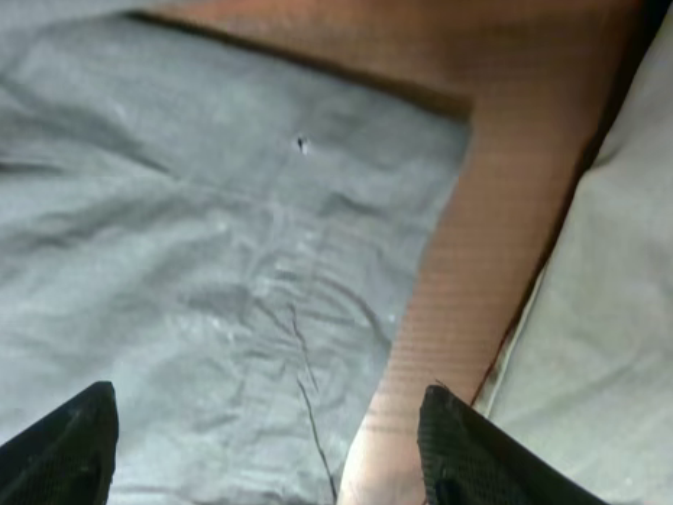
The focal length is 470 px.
1. How far in front of the tool tip does the narrow strip at pixel <491, 252> sit along the tool axis, ignoring sideways offset?
About 0.094 m
2. Which way must you shift to be aligned with the narrow strip at pixel <491, 252>: left or right?
Right
